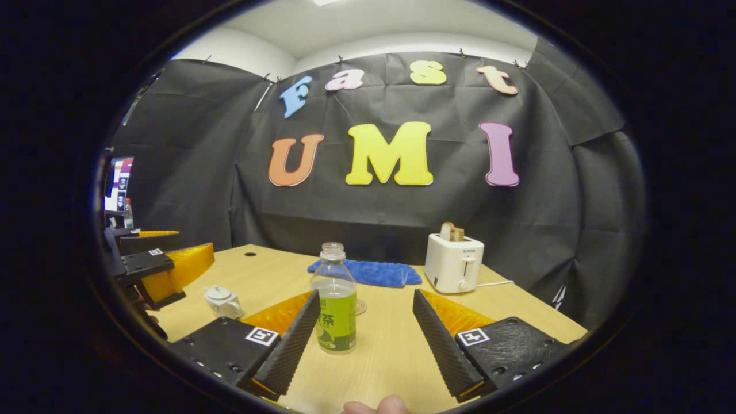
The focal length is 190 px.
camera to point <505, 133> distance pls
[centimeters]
Approximately 53.5 cm.
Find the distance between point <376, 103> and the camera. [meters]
Approximately 0.738 m.
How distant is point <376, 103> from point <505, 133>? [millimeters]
Approximately 603 mm.
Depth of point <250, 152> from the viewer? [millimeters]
Approximately 914 mm.
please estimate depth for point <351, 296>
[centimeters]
Approximately 20.3 cm.
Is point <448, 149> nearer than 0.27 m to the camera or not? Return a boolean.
False
